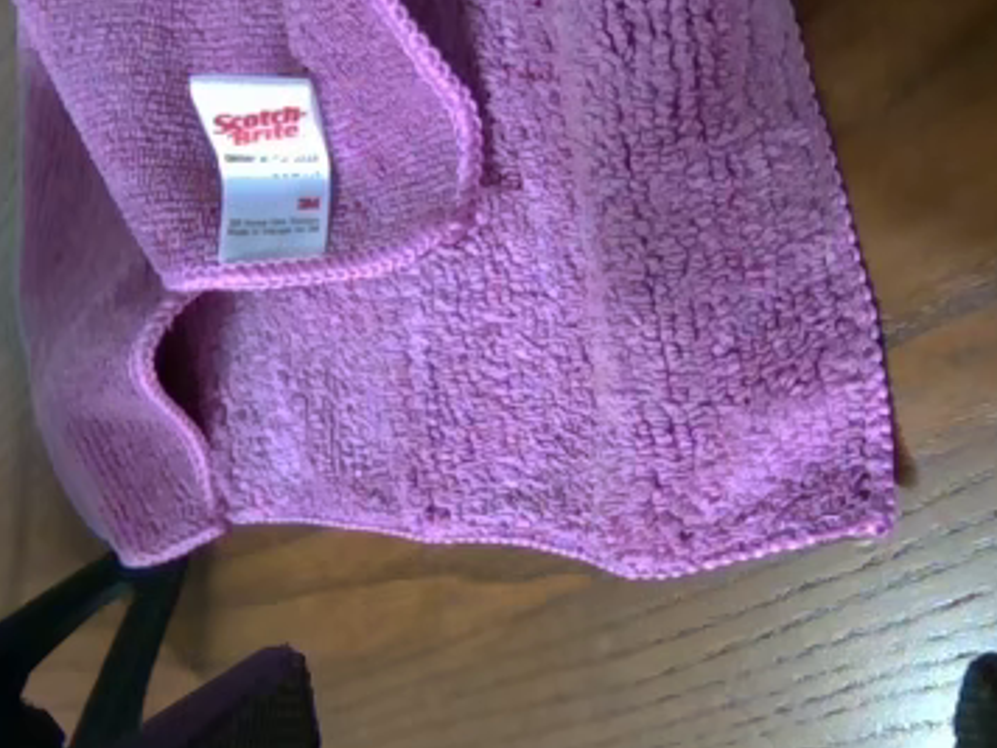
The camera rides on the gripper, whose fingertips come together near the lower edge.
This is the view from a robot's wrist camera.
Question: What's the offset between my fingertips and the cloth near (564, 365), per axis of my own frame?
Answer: About 1.2 centimeters to the left, 0.7 centimeters up and 7.8 centimeters forward.

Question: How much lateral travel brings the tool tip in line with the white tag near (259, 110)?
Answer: 6.6 centimeters to the left, approximately.

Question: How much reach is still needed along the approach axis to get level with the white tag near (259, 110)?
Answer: 9.4 centimeters in the pointing direction.

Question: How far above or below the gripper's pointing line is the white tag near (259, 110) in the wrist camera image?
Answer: 4.9 centimeters up in the tool frame.

